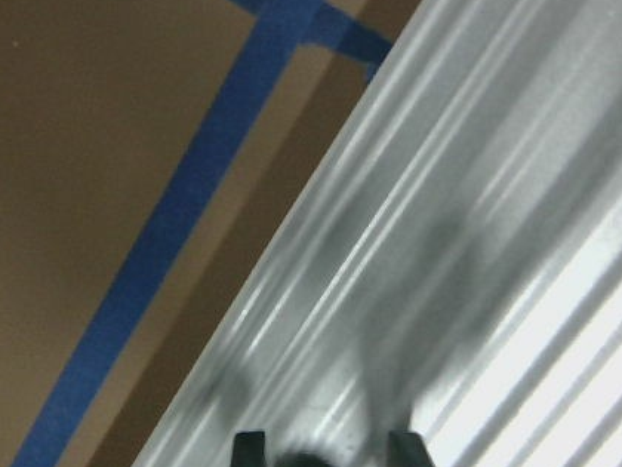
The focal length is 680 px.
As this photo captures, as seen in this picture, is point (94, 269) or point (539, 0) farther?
point (94, 269)

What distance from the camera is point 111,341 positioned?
16.0 centimetres

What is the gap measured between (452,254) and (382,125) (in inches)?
1.25

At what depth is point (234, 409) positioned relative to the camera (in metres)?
0.160

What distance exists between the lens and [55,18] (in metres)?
0.143

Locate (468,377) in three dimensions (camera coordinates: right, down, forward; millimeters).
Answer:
(35, 32, 155)

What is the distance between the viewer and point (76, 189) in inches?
5.98

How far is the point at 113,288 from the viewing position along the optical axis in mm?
157

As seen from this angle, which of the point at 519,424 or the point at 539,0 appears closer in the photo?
the point at 539,0

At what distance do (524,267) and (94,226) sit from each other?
0.313ft

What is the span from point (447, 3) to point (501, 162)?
3.4 centimetres

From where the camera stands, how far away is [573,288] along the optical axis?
14.9cm

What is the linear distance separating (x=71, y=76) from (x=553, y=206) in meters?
0.106

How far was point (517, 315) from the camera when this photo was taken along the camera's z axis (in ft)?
0.495

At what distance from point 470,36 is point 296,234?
0.177 ft

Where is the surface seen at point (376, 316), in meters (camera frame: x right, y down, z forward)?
(0.015, 0.018, 0.153)

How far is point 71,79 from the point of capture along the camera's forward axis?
14.6cm

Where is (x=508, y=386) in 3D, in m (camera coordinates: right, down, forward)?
(0.044, 0.034, 0.155)

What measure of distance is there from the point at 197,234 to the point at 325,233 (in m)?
0.029

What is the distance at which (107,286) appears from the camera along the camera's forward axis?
0.515ft
